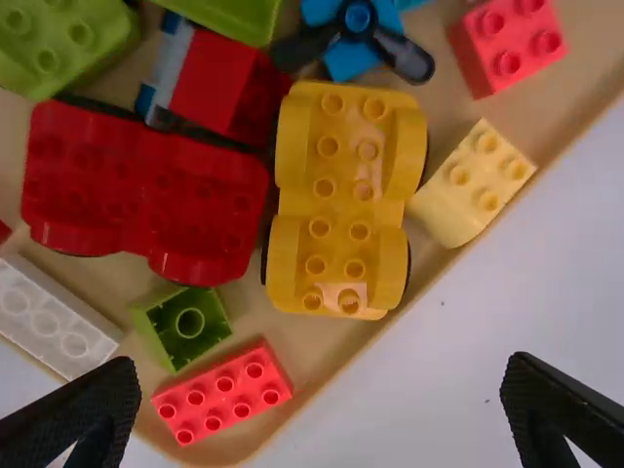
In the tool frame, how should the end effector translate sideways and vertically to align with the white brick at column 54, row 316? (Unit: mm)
123 mm left and 36 mm down.

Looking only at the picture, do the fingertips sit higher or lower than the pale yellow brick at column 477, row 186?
Lower.

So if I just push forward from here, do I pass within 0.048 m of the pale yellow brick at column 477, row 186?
Nope.

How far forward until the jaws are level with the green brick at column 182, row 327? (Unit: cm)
6.6 cm.

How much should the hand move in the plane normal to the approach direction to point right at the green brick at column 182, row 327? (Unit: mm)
62 mm left and 39 mm down.

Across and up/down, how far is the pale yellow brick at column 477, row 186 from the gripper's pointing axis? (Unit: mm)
63 mm right and 24 mm up.

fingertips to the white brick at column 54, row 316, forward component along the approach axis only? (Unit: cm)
7.0 cm.

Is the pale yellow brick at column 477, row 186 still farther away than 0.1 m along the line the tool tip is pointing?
Nope.

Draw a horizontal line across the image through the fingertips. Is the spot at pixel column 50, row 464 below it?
Yep.

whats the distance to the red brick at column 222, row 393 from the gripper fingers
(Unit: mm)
108 mm.

